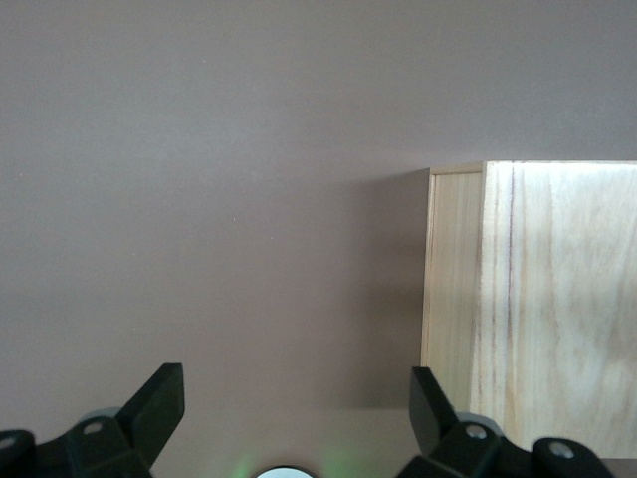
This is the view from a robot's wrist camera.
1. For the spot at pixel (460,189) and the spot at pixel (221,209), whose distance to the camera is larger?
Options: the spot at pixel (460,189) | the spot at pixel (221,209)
the spot at pixel (221,209)
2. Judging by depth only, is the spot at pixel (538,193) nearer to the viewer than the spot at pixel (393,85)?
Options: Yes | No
Yes
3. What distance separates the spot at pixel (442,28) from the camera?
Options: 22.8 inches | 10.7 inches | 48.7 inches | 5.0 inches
22.8 inches
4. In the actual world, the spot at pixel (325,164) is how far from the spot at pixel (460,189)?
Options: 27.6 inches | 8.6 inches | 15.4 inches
8.6 inches
